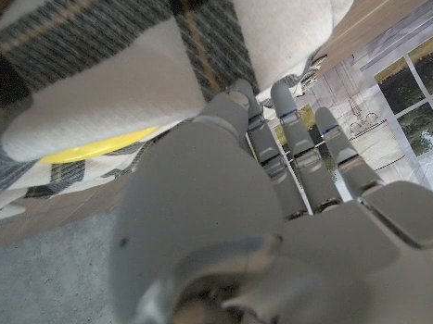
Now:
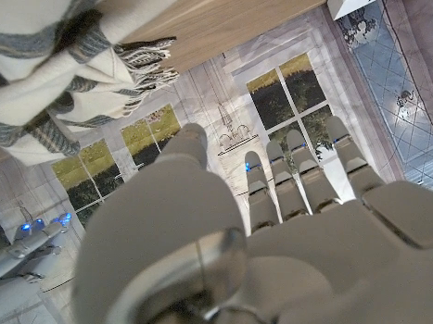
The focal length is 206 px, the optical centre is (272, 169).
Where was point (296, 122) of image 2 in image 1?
[427, 103]
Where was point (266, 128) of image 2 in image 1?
[395, 112]
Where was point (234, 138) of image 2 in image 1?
[363, 125]
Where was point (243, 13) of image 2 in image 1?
[380, 19]
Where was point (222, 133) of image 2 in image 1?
[352, 122]
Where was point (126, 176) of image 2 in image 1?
hidden
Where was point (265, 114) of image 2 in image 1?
[393, 100]
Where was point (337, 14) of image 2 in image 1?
out of view
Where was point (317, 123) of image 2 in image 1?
out of view
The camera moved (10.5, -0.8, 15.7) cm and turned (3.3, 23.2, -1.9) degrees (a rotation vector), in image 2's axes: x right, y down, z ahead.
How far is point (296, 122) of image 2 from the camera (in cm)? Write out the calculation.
Match in image 1: (427, 103)
Lens distortion: small, but non-square pixels can throw off triangulation
Depth ~ 51.5 cm
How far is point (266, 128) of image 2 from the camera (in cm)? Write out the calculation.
Match in image 1: (395, 112)
Lens distortion: small, but non-square pixels can throw off triangulation
Depth ~ 51.6 cm
